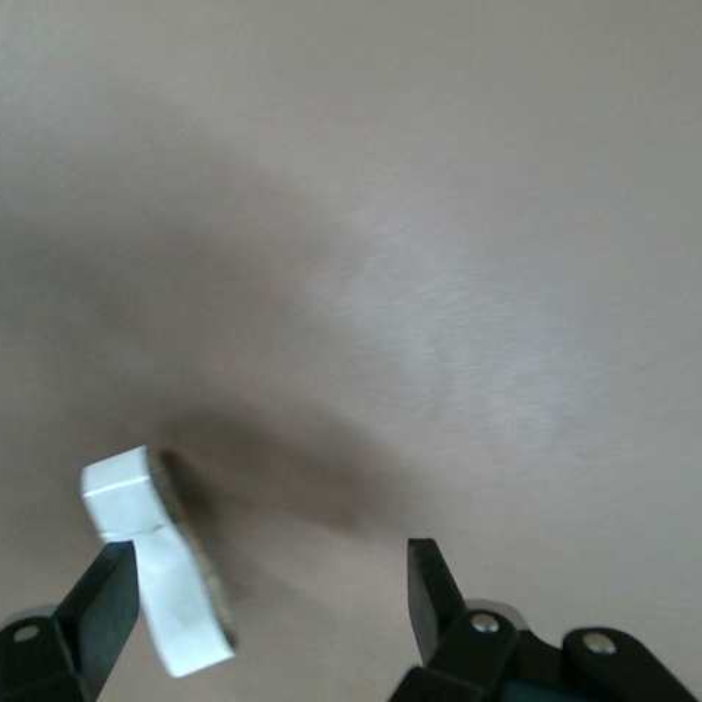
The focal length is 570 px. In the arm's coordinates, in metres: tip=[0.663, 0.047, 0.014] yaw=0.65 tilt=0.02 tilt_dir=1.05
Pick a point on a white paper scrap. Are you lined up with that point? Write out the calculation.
White paper scrap: at (157, 559)
Where the gripper would land: (273, 541)
Error right in the image ≈ -0.032 m
Error up in the image ≈ 0.003 m
Image right, in the arm's axes = (cos(yaw), sin(yaw)) = (cos(0.65), sin(0.65)) = (0.796, 0.605)
Image up, in the arm's axes = (-sin(yaw), cos(yaw)) = (-0.605, 0.796)
Move = error right * image right + error up * image up = -0.032 * (0.796, 0.605) + 0.003 * (-0.605, 0.796) = (-0.027, -0.017) m
New position = tip + move = (0.663, 0.047) + (-0.027, -0.017) = (0.636, 0.030) m
Distance to move = sqrt((-0.027)^2 + (-0.017)^2) = 0.032 m
Lined up (within 0.02 m)? 0.032 >= 0.02, so no
